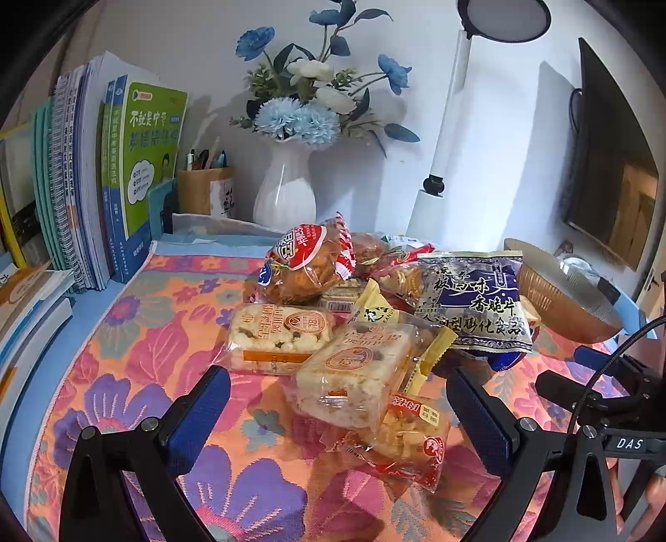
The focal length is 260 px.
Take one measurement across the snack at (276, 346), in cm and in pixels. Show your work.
Physical size ≈ 5.3 cm
Edge pixels: (274, 374), (280, 305)
Size in pixels = √((280 − 274)² + (374 − 305)²) = 69 px
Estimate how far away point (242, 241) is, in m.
0.332
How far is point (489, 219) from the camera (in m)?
0.476
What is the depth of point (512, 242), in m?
0.361
